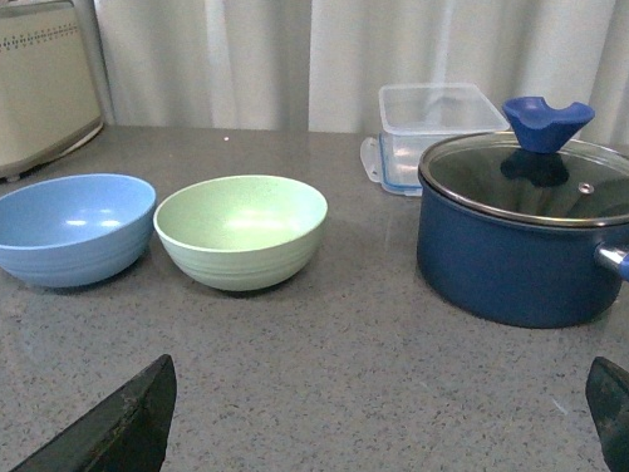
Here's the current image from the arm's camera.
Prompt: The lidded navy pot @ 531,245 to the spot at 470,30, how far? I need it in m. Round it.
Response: Around 0.45m, point to point.

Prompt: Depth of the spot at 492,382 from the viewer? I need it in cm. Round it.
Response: Looks like 30cm.

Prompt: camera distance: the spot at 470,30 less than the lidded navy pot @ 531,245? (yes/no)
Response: no

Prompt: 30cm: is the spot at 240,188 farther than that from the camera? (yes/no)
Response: yes

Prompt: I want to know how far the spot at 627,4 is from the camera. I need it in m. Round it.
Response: Estimated at 0.63m.

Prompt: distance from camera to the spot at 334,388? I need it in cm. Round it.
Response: Roughly 29cm.

